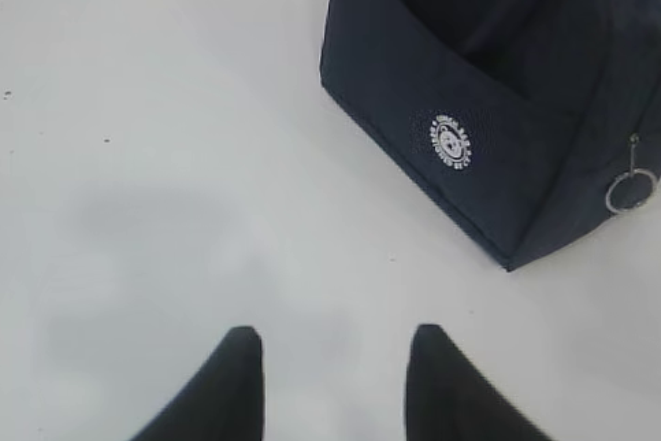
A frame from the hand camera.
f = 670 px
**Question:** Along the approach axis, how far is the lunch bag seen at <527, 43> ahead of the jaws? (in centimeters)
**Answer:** 23.0cm

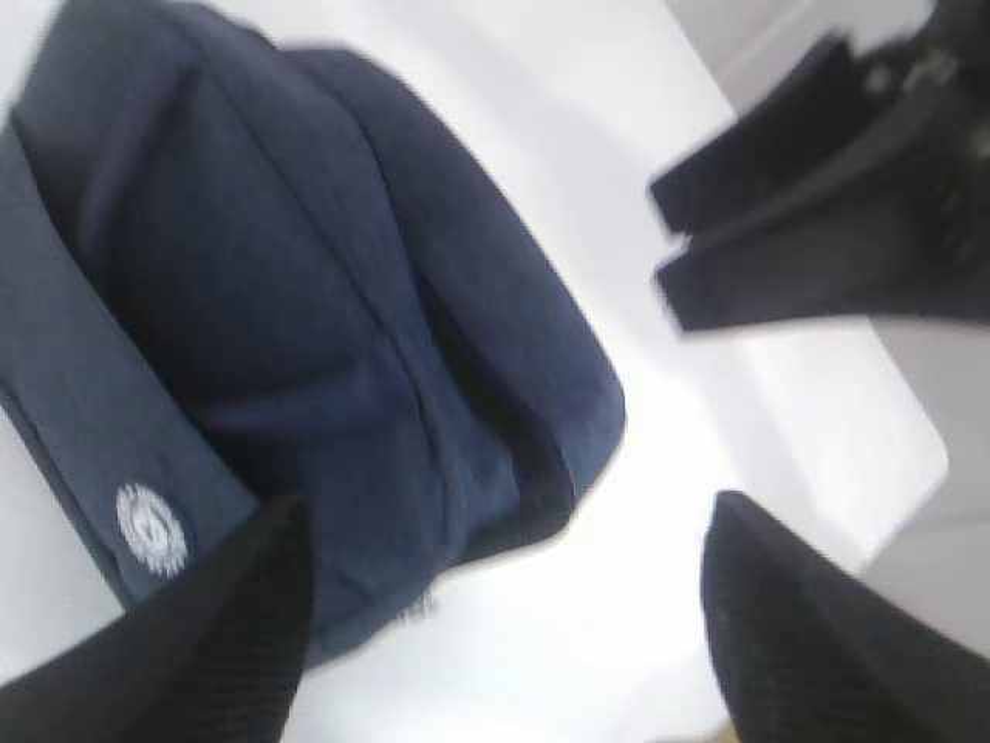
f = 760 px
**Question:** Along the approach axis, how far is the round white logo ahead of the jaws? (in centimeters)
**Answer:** 12.2cm

